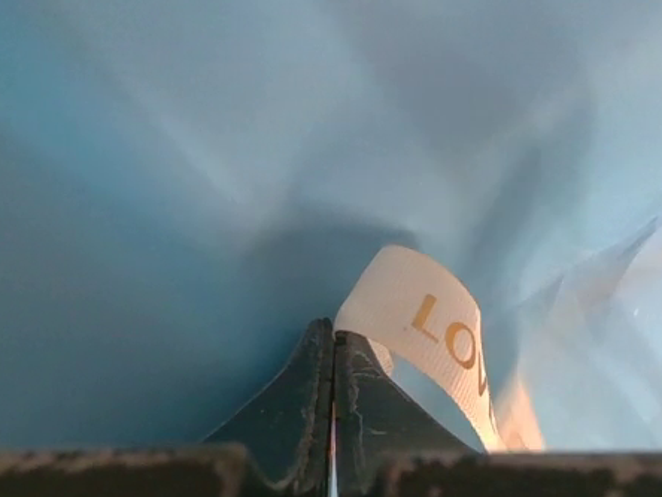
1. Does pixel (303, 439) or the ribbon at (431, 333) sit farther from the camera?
The ribbon at (431, 333) is further.
